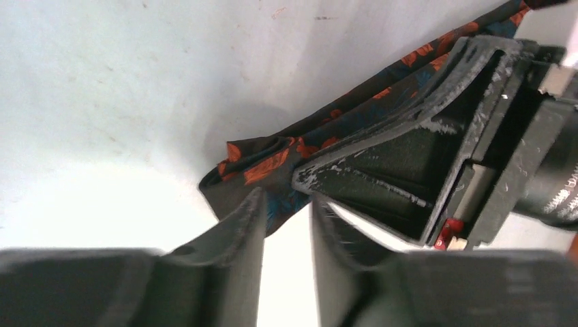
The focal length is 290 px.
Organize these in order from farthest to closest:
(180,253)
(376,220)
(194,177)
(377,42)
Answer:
(377,42), (194,177), (376,220), (180,253)

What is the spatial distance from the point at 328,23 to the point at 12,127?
0.602ft

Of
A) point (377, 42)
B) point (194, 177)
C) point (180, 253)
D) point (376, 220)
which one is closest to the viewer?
point (180, 253)

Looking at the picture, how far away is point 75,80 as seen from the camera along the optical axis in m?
0.145

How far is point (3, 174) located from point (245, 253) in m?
0.145

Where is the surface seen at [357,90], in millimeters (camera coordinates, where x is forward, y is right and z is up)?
(211, 48, 53)

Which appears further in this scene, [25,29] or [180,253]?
[25,29]

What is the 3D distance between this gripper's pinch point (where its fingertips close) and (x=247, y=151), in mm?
39

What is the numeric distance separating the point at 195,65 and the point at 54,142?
82 millimetres

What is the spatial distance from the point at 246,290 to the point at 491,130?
114mm

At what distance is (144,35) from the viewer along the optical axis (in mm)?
153

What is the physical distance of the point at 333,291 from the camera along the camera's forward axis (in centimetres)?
6.8

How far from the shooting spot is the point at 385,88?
21.5cm

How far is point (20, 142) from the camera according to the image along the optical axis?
0.142 meters

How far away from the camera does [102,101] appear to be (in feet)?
0.499

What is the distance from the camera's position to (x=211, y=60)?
0.169 meters

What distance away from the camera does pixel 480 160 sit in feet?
0.418

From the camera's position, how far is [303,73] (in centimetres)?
19.4

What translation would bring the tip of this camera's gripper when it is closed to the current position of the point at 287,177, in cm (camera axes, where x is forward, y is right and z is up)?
(2.2, 0.1, 1.0)

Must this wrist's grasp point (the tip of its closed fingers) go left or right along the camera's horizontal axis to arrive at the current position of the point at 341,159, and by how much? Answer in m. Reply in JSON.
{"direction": "right", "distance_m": 0.029}

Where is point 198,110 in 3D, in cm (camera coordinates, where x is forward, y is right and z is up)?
(17.3, -5.4, 3.2)

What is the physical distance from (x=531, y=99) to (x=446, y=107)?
30 mm

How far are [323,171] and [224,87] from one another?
0.078 meters

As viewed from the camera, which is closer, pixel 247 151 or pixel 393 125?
pixel 393 125

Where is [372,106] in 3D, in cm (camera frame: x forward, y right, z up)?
(20.6, 5.7, 4.1)

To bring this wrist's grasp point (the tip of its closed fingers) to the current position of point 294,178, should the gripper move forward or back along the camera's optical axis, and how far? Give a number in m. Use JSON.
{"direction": "forward", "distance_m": 0.021}

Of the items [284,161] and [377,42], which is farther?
[377,42]
